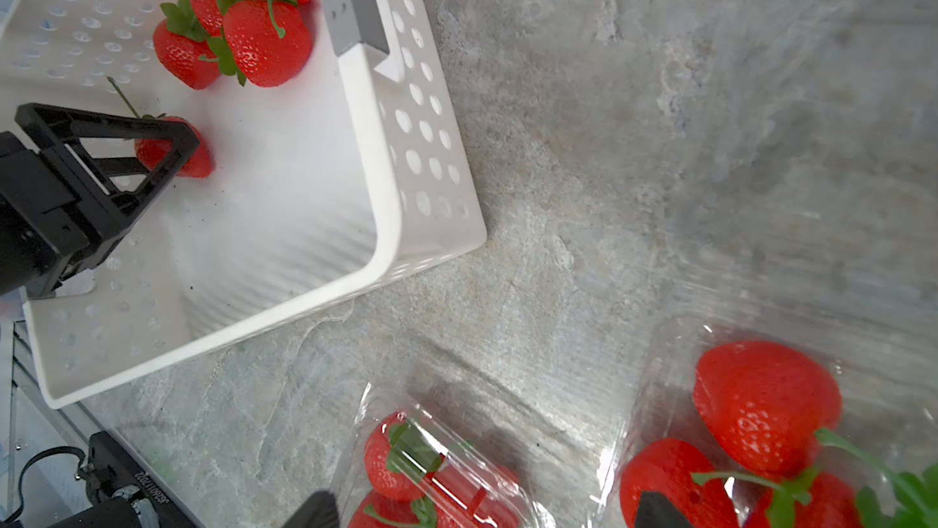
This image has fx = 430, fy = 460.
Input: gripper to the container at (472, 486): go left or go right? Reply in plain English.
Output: Left, no doubt.
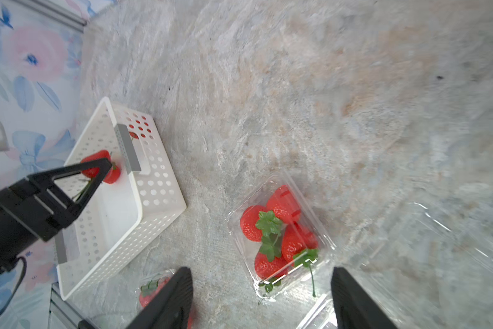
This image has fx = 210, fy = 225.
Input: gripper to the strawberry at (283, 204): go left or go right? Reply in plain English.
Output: Right, no doubt.
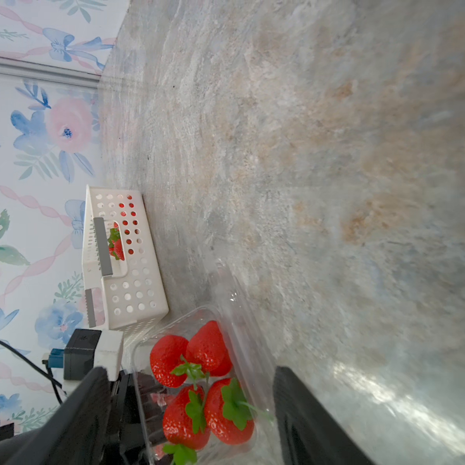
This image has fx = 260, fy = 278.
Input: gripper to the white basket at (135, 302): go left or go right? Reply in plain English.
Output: Left, no doubt.
